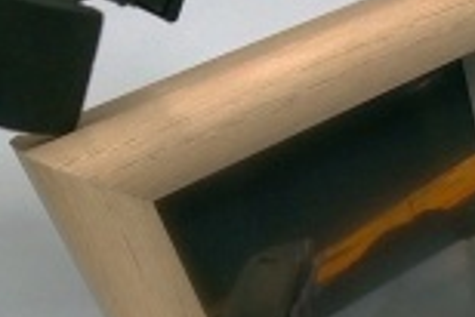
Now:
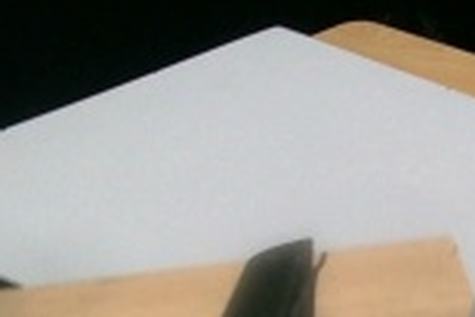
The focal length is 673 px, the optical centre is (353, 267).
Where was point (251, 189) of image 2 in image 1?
hidden
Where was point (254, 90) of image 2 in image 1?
out of view
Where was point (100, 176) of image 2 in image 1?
[226, 46]
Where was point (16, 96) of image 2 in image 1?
out of view
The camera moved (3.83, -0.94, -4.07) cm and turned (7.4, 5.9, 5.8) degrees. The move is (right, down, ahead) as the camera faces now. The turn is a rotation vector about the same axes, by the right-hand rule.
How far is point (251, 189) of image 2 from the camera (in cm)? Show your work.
Same point in image 1: hidden, so can't triangulate
Depth ≈ 39.6 cm
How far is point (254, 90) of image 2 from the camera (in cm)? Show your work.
Same point in image 1: out of view, so can't triangulate
Depth ≈ 49.9 cm
